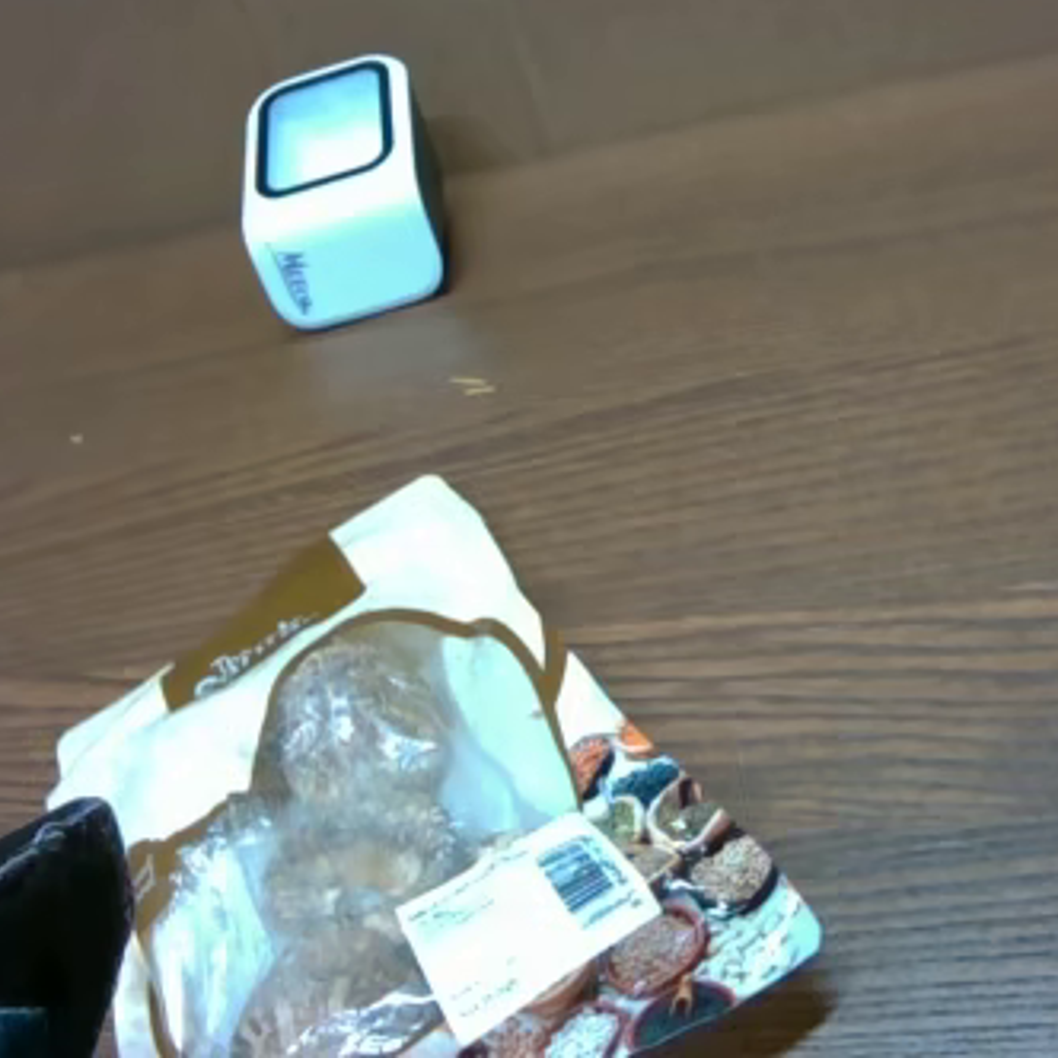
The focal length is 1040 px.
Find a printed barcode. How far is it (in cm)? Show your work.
Position in the image: (581, 871)
Edges: (559, 846), (609, 913)
Size in the image = √((609 − 559)² + (913 − 846)²) = 84 px
Real size ≈ 1.9 cm
Distance = focal length × real size / size in the image = 1040 × 1.9 / 84 = 23.5 cm
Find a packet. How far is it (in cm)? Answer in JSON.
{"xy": [447, 877], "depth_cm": 23.8}
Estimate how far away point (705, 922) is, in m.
0.213
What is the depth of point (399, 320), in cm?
50.9
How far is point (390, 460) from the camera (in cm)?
42.2
